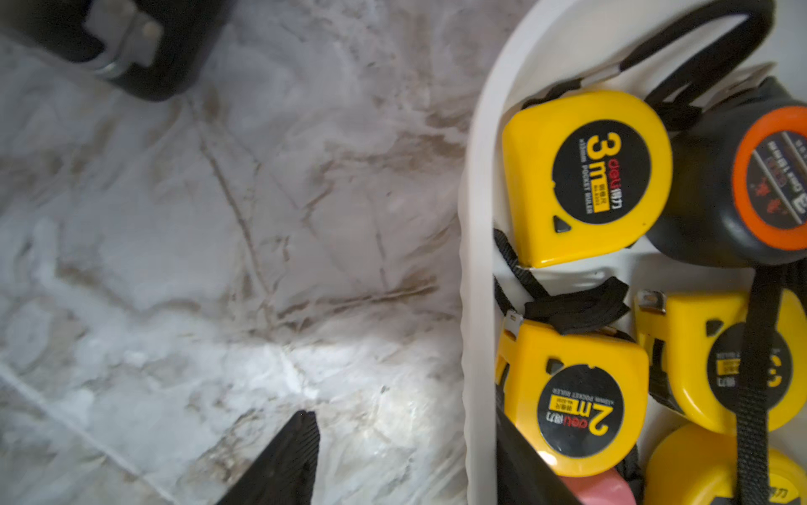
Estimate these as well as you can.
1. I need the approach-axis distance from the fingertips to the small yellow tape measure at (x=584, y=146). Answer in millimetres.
Approx. 44 millimetres.
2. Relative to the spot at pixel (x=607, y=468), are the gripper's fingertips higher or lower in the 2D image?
The gripper's fingertips are higher in the 2D image.
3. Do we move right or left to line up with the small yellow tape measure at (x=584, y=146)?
Right for the small yellow tape measure at (x=584, y=146).
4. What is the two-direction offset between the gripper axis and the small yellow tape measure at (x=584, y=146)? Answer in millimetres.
Shift 65 millimetres right and 78 millimetres up.
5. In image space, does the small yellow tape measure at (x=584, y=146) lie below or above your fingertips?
The small yellow tape measure at (x=584, y=146) appears above the fingertips in the image.
